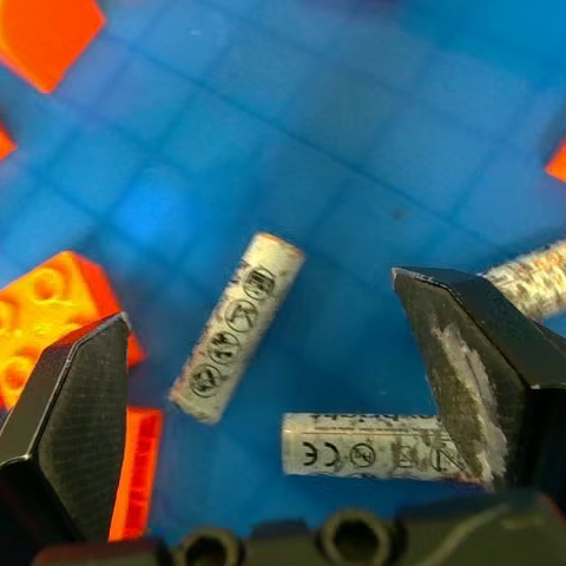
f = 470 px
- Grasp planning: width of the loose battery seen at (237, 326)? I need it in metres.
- 0.014 metres
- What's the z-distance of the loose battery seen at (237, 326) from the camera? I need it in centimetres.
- 11.7 centimetres
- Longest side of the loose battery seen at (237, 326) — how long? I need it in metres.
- 0.050 metres
